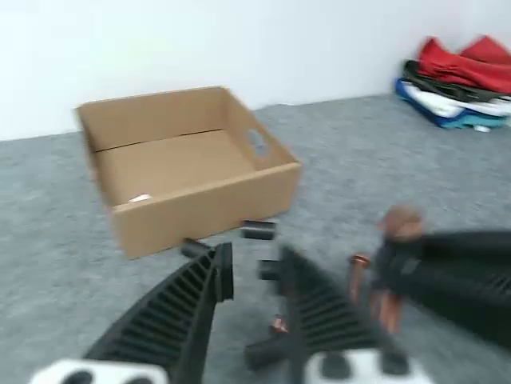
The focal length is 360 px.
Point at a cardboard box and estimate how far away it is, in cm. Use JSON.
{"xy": [178, 148], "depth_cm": 48.1}
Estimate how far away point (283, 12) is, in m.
0.52
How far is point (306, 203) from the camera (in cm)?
42.9
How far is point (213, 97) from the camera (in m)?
0.49
